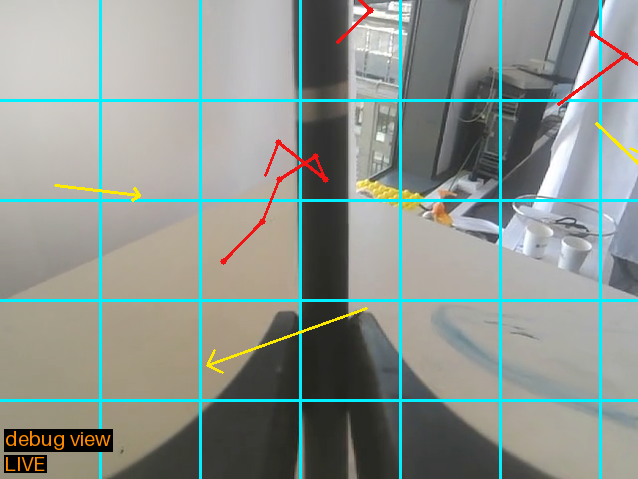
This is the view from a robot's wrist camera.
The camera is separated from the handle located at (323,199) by 8.9 centimetres.
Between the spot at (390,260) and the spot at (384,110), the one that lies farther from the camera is the spot at (384,110).
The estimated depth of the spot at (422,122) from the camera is 227.2 centimetres.
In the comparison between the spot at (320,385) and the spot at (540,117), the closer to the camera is the spot at (320,385).
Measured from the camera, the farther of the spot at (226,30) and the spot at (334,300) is the spot at (226,30).
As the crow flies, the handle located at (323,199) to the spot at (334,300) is 2.1 centimetres.
